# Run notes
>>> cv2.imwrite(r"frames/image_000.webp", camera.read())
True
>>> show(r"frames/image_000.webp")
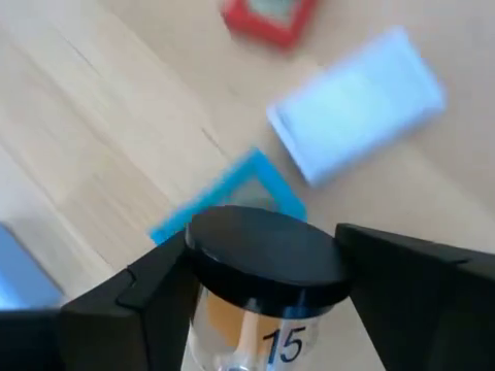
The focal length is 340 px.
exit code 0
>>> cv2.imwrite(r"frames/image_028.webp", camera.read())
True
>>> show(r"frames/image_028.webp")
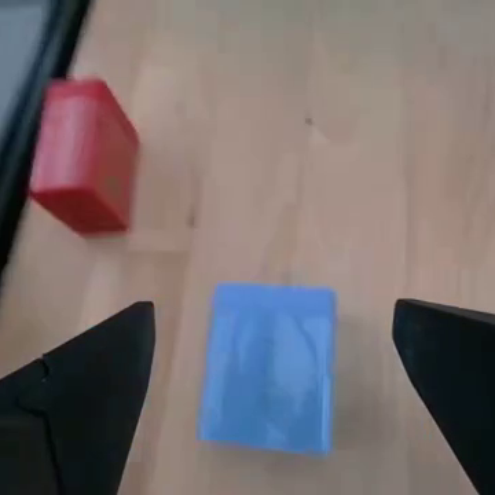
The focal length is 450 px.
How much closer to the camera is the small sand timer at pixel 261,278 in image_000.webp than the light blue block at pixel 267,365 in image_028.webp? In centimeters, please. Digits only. 7.7
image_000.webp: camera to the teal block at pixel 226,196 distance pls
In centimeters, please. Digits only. 14.7
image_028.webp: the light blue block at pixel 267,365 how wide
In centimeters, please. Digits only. 4.2
